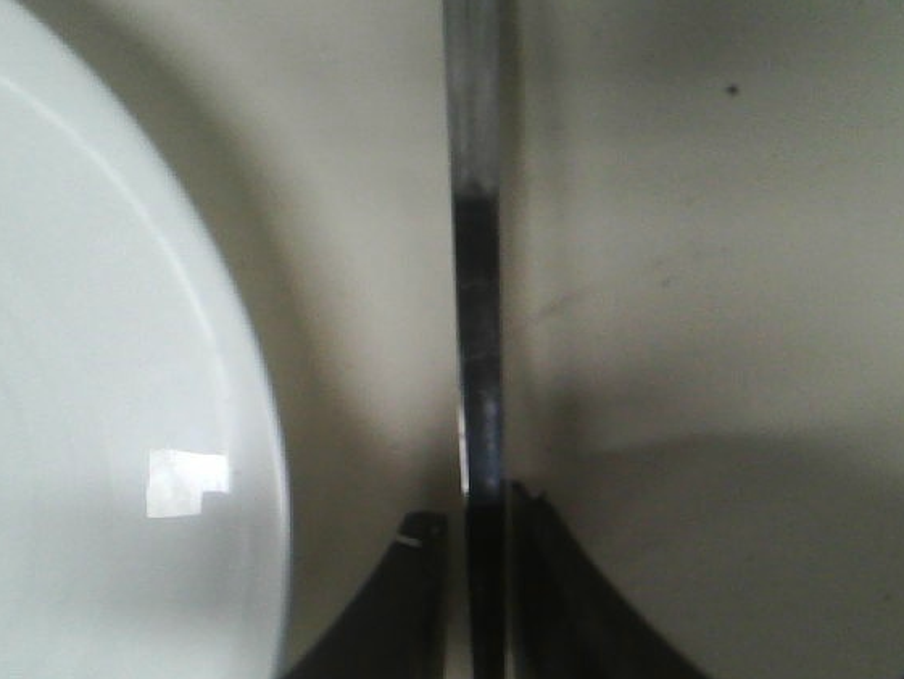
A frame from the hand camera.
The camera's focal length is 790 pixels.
(1) For the fingers to point straight at the plate near (x=124, y=495), how much horizontal and vertical travel is needed?
Solution: Left 5.7 cm, then up 0.6 cm.
(2) Need depth of the plate near (x=124, y=495) from the camera.
Solution: About 12.4 cm.
